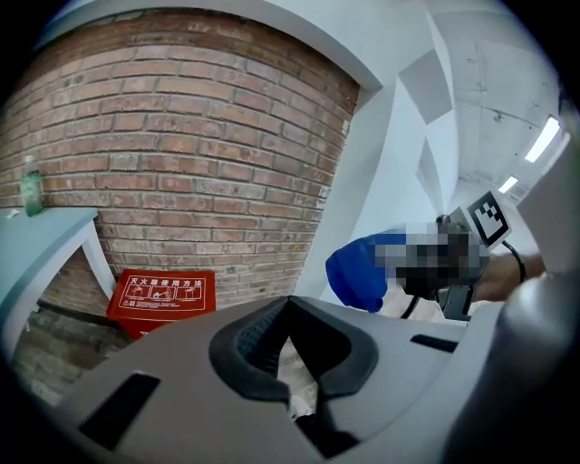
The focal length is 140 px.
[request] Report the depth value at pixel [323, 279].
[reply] approximately 66.1 centimetres
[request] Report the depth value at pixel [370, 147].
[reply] approximately 45.3 centimetres
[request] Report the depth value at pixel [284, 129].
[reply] approximately 41.4 centimetres
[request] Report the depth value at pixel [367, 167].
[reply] approximately 47.1 centimetres
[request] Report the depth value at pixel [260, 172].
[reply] approximately 45.3 centimetres
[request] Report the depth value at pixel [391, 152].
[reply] approximately 39.5 centimetres
